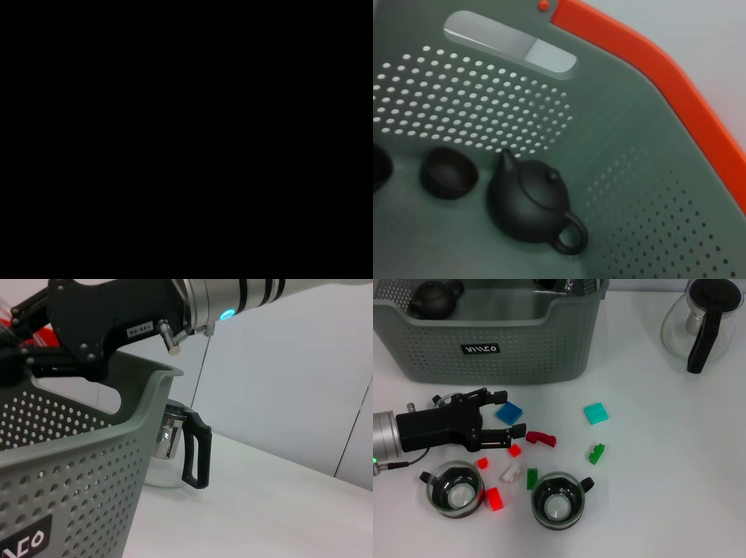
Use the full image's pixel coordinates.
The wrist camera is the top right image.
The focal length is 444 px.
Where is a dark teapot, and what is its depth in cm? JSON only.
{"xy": [531, 206], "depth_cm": 36.3}
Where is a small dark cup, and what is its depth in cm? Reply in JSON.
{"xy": [449, 173], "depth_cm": 36.5}
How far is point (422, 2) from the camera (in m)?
0.269
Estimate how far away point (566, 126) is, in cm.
40.1
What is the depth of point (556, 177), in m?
0.391
